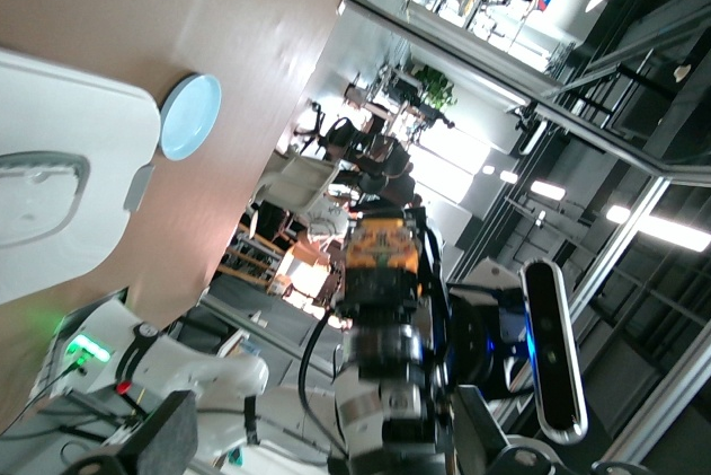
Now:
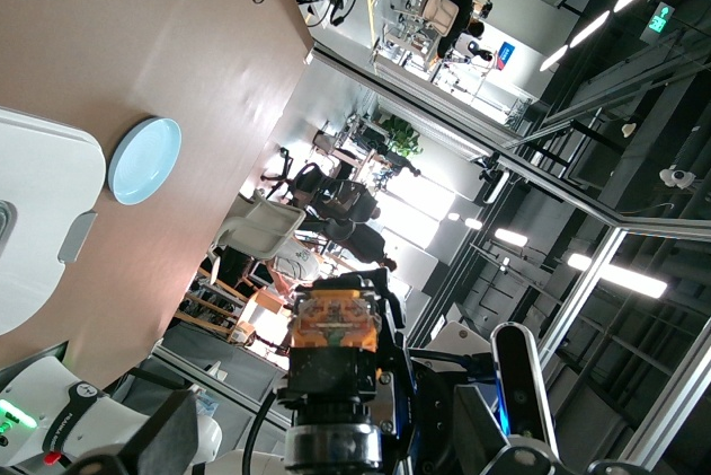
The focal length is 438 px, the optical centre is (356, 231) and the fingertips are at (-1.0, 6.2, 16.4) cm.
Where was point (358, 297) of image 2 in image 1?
[402, 226]
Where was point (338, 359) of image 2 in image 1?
[385, 277]
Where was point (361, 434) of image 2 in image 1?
[405, 337]
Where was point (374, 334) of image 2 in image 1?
[415, 257]
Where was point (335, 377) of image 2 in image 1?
[383, 290]
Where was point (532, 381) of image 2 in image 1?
[558, 311]
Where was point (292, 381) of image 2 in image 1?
[347, 295]
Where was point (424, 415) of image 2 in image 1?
[458, 338]
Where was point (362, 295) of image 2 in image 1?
[405, 224]
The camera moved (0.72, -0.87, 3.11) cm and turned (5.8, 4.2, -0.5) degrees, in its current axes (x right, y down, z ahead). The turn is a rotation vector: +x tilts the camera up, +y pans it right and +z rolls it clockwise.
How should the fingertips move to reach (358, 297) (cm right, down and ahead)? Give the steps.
Match in image 1: (402, 226)
Lens distortion: small
With the camera's turn undone = (402, 226) rotated by (-5.8, -4.2, 0.5) degrees = (370, 271)
Parallax in y = 271 − 297 = -26 px
Pixels from centre = 271 − 231 = 40 px
Depth = (focal length × move down − pixels from centre × move ahead) ÷ parallax = (438 × (-0.87) − 40 × 3.11) ÷ (-26) = (-381.06 − 124.4) ÷ (-26) = -505.46 ÷ (-26) = 19.4 cm
Right of the camera = (x − centre x) × depth ÷ focal length = (358 − 356) × 19.4 ÷ 438 = 0.1 cm
Down from the camera = (y − centre y) × depth ÷ focal length = (297 − 231) × 19.4 ÷ 438 = 2.9 cm
Offset = (right, down, depth) − fingertips = (0.1, 2.9, 19.4) − (-1.0, 6.2, 16.4) = (1.1, -3.3, 3.0) cm
Between the fingers? no
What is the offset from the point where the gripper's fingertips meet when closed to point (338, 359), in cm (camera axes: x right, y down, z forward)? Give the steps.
Match in image 1: (385, 277)
Lens distortion: small
With the camera's turn undone = (385, 277) rotated by (-5.8, -4.2, 0.5) degrees = (352, 322)
Parallax in y = 322 − 359 = -37 px
Pixels from centre = 322 − 231 = 91 px
Depth = (focal length × move down − pixels from centre × move ahead) ÷ parallax = (438 × (-0.87) − 91 × 3.11) ÷ (-37) = (-381.06 − 283.01) ÷ (-37) = -664.07 ÷ (-37) = 17.9 cm
Right of the camera = (x − centre x) × depth ÷ focal length = (338 − 356) × 17.9 ÷ 438 = -0.7 cm
Down from the camera = (y − centre y) × depth ÷ focal length = (359 − 231) × 17.9 ÷ 438 = 5.2 cm
Offset = (right, down, depth) − fingertips = (-0.7, 5.2, 17.9) − (-1.0, 6.2, 16.4) = (0.3, -1.0, 1.5) cm
Between the fingers? no
